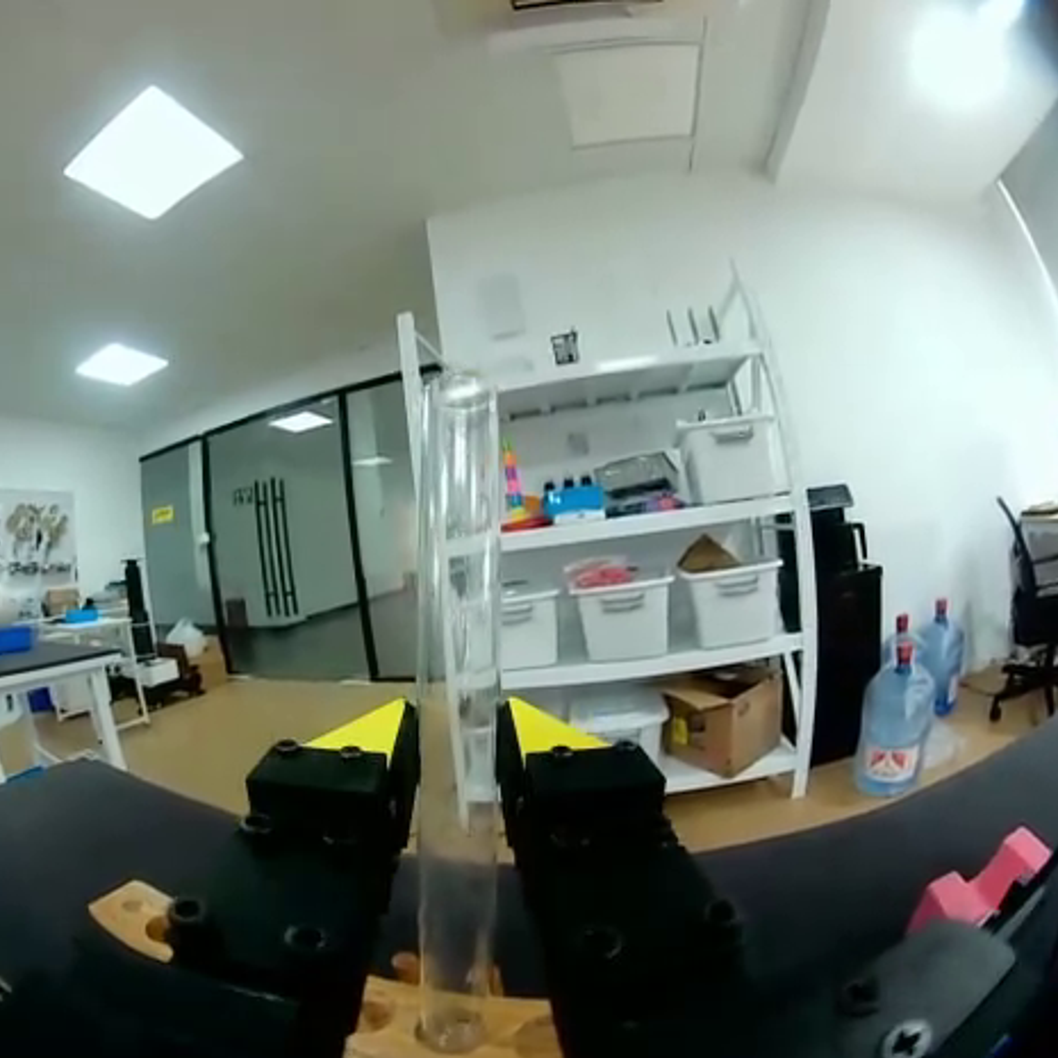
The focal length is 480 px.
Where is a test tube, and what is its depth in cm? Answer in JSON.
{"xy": [460, 510], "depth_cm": 9.8}
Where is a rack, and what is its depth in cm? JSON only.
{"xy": [738, 365], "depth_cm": 133.5}
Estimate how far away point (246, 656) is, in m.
3.839
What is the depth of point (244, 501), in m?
3.832
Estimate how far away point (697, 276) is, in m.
1.658
